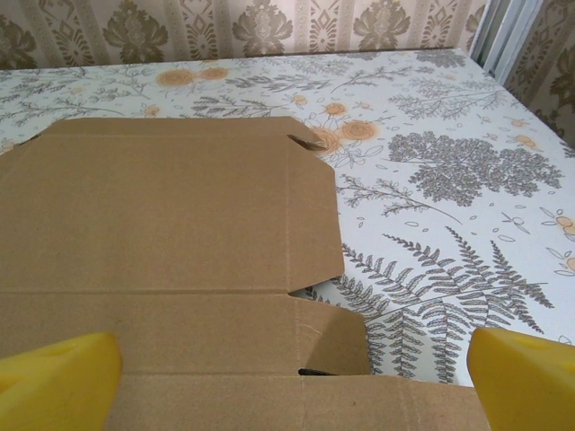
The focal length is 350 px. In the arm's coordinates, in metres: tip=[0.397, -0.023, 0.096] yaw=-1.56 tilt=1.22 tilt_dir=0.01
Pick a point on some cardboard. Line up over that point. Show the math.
Cardboard: pixel (164, 233)
Spot straight below the gripper: (293, 419)
Gap right in the picture ≈ -0.074 m
Gap up in the picture ≈ 0.098 m
Picture right, in the arm's axes = (cos(yaw), sin(yaw)) = (cos(-1.56), sin(-1.56)) = (0.011, -1.000)
Picture up, in the arm's axes = (-sin(yaw), cos(yaw)) = (1.000, 0.011)
Move = gap right × picture right + gap up × picture up = -0.074 × (0.011, -1.000) + 0.098 × (1.000, 0.011) = (0.097, 0.075) m
Goal = tip + move = (0.397, -0.023) + (0.097, 0.075) = (0.494, 0.052) m
Length of the move = √(0.097² + 0.075²) = 0.123 m
Already lined up (within 0.02 m)? 0.123 ≥ 0.02, so no
